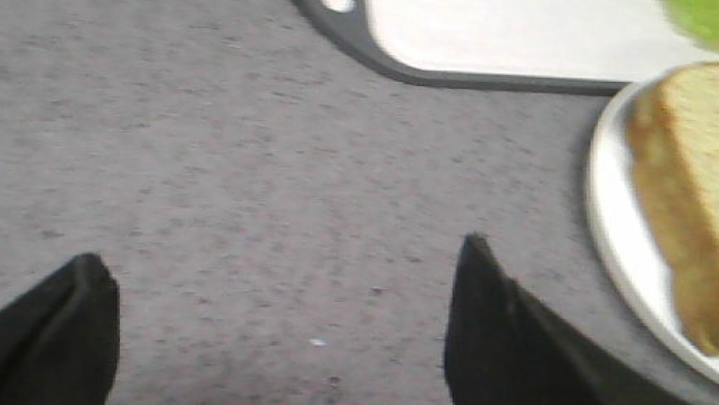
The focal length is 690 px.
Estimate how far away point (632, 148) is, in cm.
35.9
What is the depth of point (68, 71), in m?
0.315
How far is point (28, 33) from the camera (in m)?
0.321
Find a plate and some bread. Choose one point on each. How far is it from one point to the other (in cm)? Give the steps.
Plate: pixel (636, 267), depth ≈ 32.7 cm
Bread: pixel (690, 123), depth ≈ 33.8 cm
Gap across the image ≈ 7.5 cm
Depth gap = 33.8 − 32.7 = 1.1 cm
Distance = √(gap across the image² + depth gap²) = √(7.5² + 1.1²) = 7.6 cm
